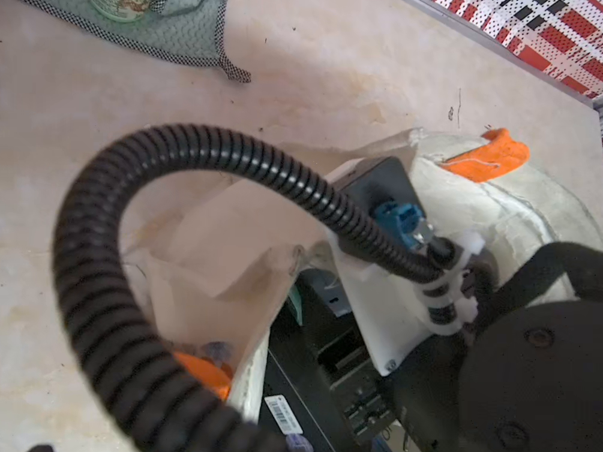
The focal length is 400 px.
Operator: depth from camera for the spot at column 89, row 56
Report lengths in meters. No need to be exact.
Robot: 0.38 m, roughly.
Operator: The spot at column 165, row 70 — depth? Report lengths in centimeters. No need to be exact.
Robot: Close to 42 cm.
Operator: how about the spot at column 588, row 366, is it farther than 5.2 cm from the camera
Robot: Yes.
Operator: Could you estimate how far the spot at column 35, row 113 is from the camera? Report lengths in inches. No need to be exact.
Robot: Somewhere near 13 in.
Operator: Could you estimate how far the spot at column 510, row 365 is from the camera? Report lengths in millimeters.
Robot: Looks like 124 mm.
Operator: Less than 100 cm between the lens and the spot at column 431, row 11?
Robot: Yes.
